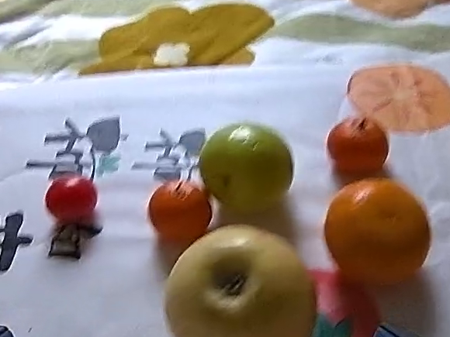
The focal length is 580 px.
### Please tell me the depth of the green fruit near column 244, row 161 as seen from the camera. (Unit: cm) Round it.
Around 32cm.

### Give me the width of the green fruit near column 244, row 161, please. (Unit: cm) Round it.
5cm, roughly.

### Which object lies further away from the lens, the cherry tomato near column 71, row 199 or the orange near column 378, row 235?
That's the cherry tomato.

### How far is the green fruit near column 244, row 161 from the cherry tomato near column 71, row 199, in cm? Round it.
It's about 11cm.

